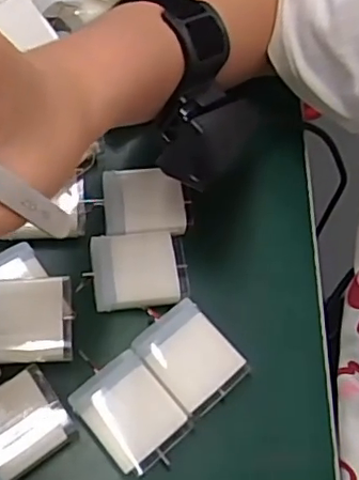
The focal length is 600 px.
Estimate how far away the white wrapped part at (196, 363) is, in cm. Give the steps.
Edge pixels: (156, 319), (224, 395)
Real size ≈ 5.4 cm
Size in the image = sqrt((224 - 156)^2 + (395 - 319)^2) = 102 px
Distance from the camera = focal length * real size / size in the image = 600 * 5.4 / 102 = 31.8 cm
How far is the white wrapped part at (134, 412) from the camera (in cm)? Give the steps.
Edge pixels: (96, 372), (168, 462)
Real size ≈ 5.9 cm
Size in the image = sqrt((168 - 96)^2 + (462 - 372)^2) = 115 px
Distance from the camera = focal length * real size / size in the image = 600 * 5.9 / 115 = 30.8 cm
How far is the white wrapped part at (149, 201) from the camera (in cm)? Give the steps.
Edge pixels: (103, 202), (185, 202)
Real size ≈ 4.9 cm
Size in the image = 185 - 103 = 82 px
Distance from the camera = focal length * real size / size in the image = 600 * 4.9 / 82 = 35.9 cm
